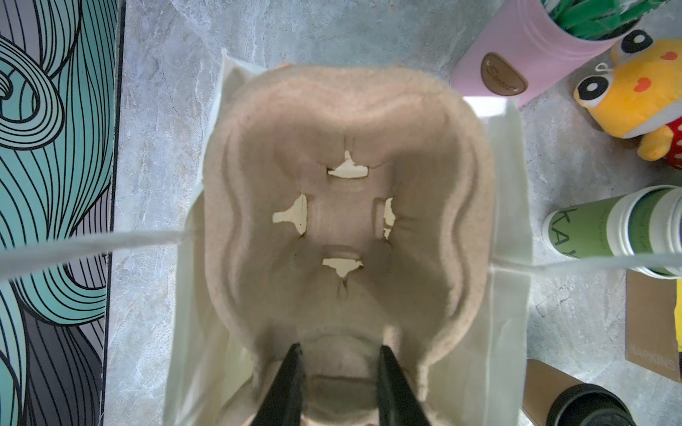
Operator: If the left half of the photo were blacked out, could you still see the pink tumbler?
Robot: Yes.
Operator: If only the right half of the picture were blacked out, would the brown tag at [505, 82] be mostly blacked out too?
Robot: Yes.
